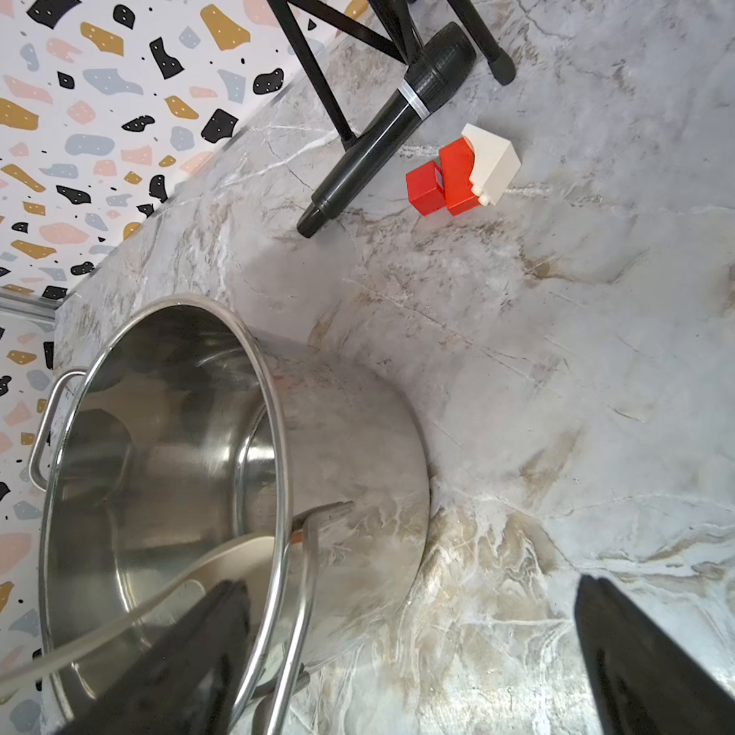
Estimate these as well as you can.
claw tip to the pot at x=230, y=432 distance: 0.37 meters.
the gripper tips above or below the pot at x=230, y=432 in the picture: Below.
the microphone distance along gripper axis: 0.37 meters.
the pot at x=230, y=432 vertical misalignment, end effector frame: 0.15 meters down.
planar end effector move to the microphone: 0.02 meters to the right, 0.15 meters up.
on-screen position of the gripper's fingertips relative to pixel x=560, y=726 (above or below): Above.
